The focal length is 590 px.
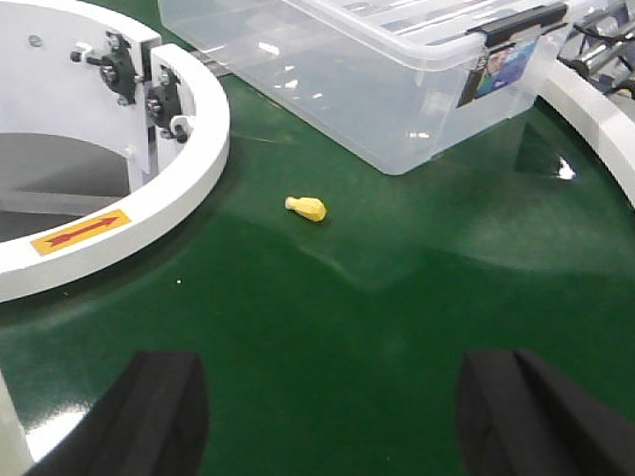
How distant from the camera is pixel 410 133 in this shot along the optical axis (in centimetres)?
70.1

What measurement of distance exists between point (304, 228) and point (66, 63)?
0.525m

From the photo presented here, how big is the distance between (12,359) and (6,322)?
0.137ft

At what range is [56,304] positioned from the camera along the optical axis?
53.6cm

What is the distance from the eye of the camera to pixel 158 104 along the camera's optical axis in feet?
2.763

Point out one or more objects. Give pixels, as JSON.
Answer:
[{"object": "clear plastic tub", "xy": [404, 50]}]

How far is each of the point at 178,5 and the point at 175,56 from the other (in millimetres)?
231

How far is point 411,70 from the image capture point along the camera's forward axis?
64.0cm

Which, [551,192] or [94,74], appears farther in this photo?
[94,74]

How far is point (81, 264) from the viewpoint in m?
0.534

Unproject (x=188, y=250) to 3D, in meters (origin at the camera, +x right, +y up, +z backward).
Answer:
(-0.131, -0.012, -0.613)

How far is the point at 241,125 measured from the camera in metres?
0.792

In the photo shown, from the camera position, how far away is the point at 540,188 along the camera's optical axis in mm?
750

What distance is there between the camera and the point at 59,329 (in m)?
0.517

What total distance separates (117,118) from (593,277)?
717 mm

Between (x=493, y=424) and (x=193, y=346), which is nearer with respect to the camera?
(x=493, y=424)

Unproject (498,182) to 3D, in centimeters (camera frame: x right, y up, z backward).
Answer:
(22.9, 7.0, -75.2)

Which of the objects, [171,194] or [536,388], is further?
[171,194]
